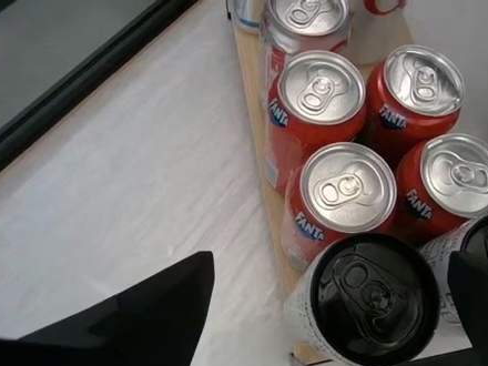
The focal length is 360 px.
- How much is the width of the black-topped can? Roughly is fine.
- Approximately 56 mm.
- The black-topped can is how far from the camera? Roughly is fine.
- Approximately 147 mm.
